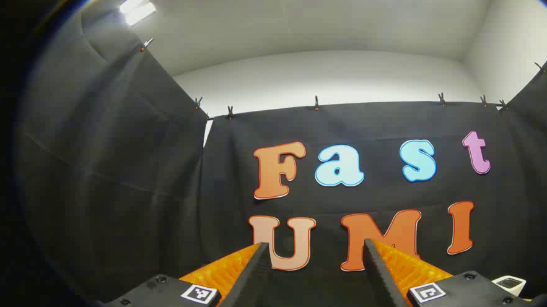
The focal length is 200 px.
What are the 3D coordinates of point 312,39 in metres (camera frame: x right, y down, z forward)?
(0.442, -1.791, 2.327)

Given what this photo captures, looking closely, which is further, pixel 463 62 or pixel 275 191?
pixel 463 62

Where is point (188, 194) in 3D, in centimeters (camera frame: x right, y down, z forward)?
(-44.0, 22.5, 93.4)

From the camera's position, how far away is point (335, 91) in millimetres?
2124

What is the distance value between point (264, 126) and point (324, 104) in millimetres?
390

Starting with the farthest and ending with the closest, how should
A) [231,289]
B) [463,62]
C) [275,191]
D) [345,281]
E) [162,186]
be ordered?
1. [463,62]
2. [275,191]
3. [162,186]
4. [345,281]
5. [231,289]

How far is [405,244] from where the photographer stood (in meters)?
0.609

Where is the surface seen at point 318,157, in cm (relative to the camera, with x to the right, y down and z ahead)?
(21.4, 2.2, 95.4)

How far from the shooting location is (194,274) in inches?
3.69

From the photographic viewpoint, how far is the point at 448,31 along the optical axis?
4.569ft

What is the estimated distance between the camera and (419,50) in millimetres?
1989

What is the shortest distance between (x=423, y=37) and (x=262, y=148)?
280.0 cm

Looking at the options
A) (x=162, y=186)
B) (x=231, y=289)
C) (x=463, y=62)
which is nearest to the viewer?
(x=231, y=289)

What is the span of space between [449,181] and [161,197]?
129.8 cm

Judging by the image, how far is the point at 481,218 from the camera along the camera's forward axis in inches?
19.01

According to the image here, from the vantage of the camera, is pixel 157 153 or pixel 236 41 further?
pixel 236 41

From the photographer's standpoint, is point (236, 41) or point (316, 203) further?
point (236, 41)

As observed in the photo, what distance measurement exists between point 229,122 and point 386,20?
2368 millimetres

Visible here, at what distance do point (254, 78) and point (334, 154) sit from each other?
7.024 feet

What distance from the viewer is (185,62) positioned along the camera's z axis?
279.1cm

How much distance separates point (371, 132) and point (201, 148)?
974mm

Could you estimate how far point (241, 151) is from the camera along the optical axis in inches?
44.23

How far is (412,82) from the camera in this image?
189.0 cm
